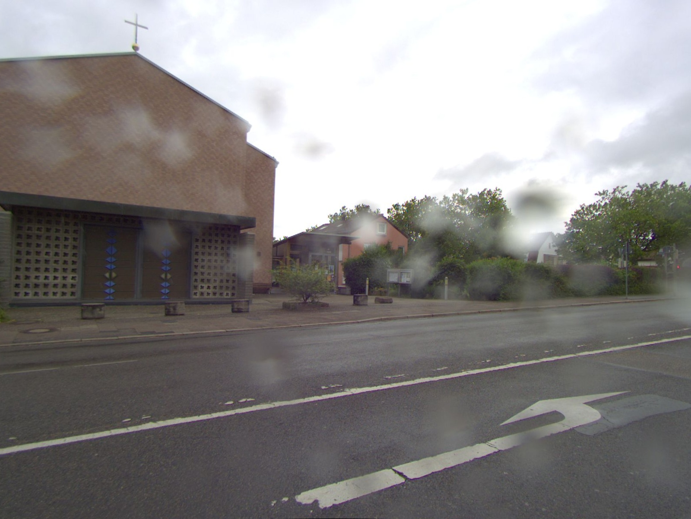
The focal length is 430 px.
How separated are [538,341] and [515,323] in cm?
343

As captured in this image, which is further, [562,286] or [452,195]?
[452,195]

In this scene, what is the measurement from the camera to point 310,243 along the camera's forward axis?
30.7 metres

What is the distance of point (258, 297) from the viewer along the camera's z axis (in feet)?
68.8

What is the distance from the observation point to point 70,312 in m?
12.8

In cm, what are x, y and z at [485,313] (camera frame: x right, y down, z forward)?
(488, 180, 1492)

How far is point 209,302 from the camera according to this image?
17.6 meters

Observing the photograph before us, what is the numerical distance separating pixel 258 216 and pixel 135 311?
14822 millimetres

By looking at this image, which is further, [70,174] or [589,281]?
[589,281]

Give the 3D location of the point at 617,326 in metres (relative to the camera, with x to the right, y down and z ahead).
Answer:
(6.78, 1.60, 10.73)

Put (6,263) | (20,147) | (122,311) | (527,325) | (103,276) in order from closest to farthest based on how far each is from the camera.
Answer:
1. (527,325)
2. (122,311)
3. (6,263)
4. (103,276)
5. (20,147)

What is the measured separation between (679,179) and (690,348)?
54440 millimetres

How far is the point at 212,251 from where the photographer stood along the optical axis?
20242 mm

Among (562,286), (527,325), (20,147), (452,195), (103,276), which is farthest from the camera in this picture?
(452,195)

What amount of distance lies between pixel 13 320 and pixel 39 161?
1174 centimetres

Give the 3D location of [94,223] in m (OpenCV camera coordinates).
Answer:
(-10.48, -1.45, 17.54)

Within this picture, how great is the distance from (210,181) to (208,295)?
6.98 m

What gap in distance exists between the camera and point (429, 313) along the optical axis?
14.7 meters

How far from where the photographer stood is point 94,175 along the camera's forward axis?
20.5 meters

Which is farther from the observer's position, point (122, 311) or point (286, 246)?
point (286, 246)

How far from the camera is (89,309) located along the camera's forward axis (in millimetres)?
11985

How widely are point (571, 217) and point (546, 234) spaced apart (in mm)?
15634

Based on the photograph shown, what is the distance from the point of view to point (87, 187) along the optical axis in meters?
20.4
